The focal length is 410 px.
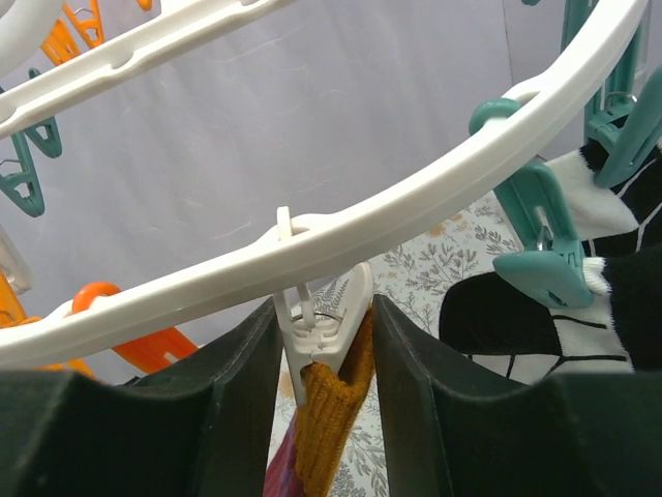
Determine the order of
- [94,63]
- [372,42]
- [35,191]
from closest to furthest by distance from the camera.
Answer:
1. [94,63]
2. [35,191]
3. [372,42]

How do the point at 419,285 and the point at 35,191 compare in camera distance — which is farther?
the point at 419,285

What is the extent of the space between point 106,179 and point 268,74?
0.228m

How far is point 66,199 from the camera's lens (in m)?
0.469

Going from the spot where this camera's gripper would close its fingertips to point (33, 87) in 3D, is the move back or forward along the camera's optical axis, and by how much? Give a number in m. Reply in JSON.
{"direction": "forward", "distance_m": 0.022}

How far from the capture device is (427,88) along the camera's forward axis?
0.564 meters

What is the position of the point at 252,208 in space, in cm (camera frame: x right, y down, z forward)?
(-10.8, -6.1, 55.8)

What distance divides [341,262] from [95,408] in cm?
5.8

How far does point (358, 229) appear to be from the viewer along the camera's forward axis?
3.25 inches

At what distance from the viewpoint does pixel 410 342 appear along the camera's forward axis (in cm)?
9.8

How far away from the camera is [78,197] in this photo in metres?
0.472

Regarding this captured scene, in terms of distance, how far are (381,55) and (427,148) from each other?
0.159 meters

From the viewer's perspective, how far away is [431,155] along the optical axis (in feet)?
2.046

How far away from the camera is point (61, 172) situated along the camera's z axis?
45.3 cm

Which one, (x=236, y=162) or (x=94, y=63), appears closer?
(x=94, y=63)

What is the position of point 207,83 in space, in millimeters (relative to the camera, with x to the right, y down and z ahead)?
(-141, -193, 460)

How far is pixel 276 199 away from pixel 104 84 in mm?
397

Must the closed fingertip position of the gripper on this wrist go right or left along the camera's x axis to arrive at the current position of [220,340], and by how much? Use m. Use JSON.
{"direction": "left", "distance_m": 0.026}

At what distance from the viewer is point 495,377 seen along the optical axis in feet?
0.247

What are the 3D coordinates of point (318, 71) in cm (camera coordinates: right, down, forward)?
(-1.6, -22.3, 49.8)

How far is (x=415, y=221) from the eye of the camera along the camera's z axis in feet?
0.268

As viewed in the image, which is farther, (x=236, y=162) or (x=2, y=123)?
(x=236, y=162)

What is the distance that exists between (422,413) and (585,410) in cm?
3.5

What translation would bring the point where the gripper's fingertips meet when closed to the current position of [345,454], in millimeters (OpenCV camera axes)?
(17, 198, 289)

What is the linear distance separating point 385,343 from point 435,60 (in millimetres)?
541

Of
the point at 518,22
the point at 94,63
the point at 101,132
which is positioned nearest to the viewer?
the point at 94,63

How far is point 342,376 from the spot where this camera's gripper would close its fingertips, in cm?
3.0
